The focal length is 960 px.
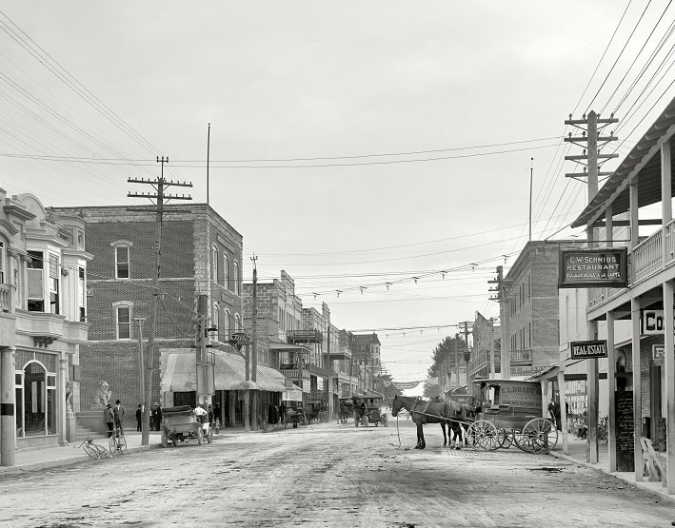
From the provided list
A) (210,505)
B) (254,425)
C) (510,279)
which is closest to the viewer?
(210,505)

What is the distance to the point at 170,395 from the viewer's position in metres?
53.9

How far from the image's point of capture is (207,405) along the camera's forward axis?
45.5m

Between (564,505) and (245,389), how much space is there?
3912cm

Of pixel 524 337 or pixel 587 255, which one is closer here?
pixel 587 255

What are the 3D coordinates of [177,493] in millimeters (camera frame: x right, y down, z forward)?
(-2750, 3947, 16468)

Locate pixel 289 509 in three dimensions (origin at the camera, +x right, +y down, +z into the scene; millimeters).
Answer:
(-689, 3558, 13848)

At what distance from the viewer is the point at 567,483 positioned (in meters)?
18.8

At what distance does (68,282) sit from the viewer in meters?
39.3

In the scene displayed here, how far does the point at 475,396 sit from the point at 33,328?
21.4 m

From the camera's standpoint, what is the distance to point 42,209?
37483 mm

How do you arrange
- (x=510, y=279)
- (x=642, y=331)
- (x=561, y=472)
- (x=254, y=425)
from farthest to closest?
(x=510, y=279), (x=254, y=425), (x=561, y=472), (x=642, y=331)

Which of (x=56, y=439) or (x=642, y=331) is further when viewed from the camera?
(x=56, y=439)

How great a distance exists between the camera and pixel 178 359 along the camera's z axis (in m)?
54.0

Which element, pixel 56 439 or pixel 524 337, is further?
pixel 524 337

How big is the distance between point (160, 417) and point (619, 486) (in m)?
37.1

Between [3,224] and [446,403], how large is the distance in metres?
16.0

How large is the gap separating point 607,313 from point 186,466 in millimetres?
10865

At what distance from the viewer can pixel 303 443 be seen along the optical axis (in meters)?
35.8

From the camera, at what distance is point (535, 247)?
5996 centimetres

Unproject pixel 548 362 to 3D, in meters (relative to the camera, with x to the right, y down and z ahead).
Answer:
(13.54, 6.35, 61.30)

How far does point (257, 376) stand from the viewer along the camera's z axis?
5806cm

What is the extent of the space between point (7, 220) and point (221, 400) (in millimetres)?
27219
